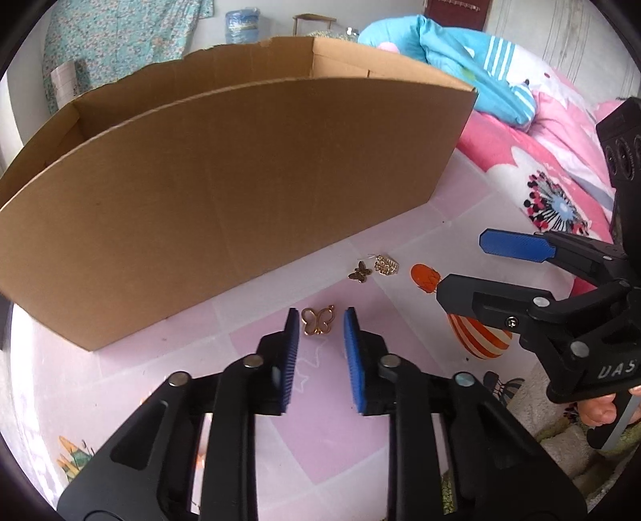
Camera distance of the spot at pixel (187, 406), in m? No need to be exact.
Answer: ~0.06 m
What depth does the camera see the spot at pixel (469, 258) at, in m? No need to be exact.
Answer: ~0.18 m
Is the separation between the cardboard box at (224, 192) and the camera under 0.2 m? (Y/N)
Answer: Y
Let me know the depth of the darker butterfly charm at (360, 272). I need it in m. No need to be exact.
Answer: ~0.16 m
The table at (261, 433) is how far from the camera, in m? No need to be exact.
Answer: ~0.10 m
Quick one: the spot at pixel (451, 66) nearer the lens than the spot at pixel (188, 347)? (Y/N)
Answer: N
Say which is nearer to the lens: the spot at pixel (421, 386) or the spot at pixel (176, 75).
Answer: the spot at pixel (421, 386)
